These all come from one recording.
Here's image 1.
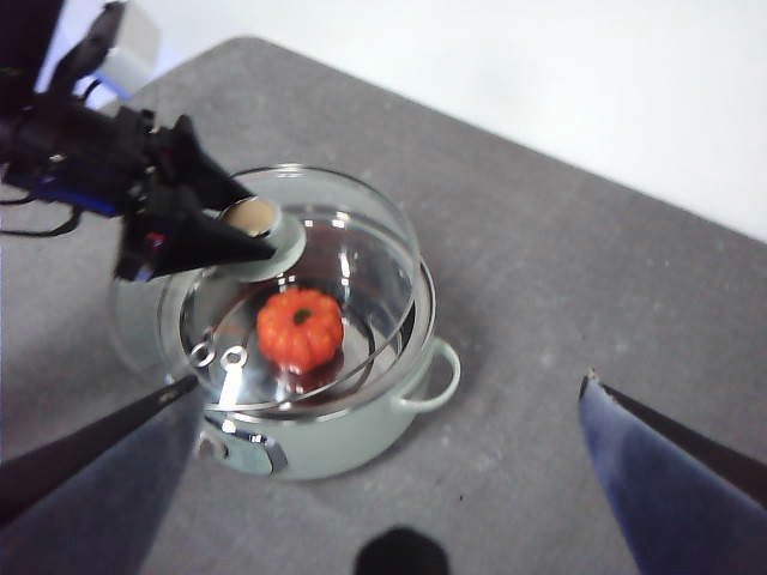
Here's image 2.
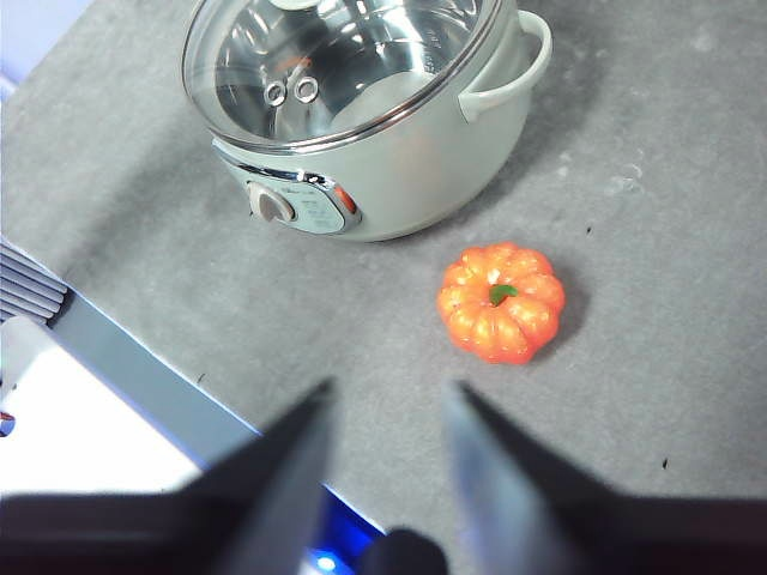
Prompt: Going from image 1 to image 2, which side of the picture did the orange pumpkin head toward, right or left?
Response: Right

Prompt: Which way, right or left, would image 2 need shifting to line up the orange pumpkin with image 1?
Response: Left

